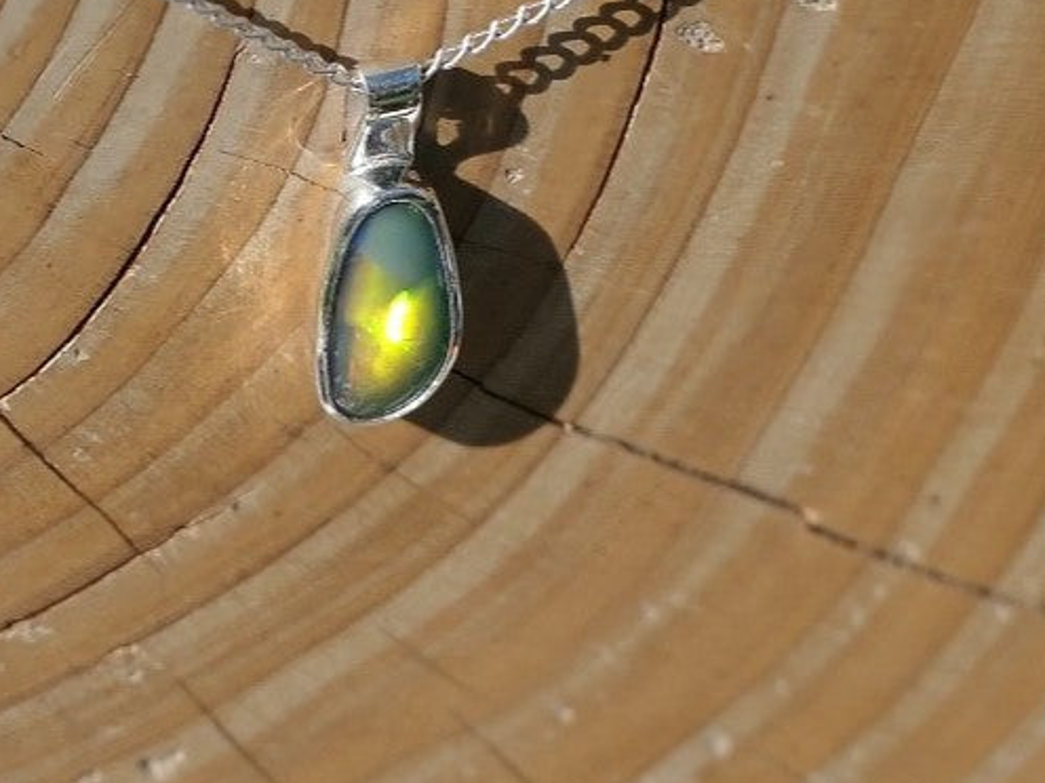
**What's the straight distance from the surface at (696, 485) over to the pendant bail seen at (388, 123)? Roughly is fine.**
Roughly 3 centimetres

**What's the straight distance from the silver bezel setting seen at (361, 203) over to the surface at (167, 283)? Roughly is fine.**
Roughly 1 centimetre

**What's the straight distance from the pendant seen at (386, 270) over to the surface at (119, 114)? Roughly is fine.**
Roughly 2 centimetres

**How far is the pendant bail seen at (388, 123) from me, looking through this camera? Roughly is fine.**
Roughly 16 centimetres

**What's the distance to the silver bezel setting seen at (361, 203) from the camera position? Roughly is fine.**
Roughly 16 centimetres

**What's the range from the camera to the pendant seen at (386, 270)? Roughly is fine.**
Roughly 16 centimetres

